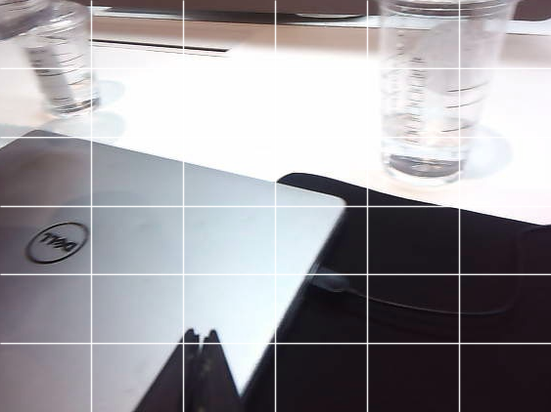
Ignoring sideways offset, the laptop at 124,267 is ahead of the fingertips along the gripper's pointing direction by 5.5 inches.
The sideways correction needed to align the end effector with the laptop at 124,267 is 2.7 inches left.
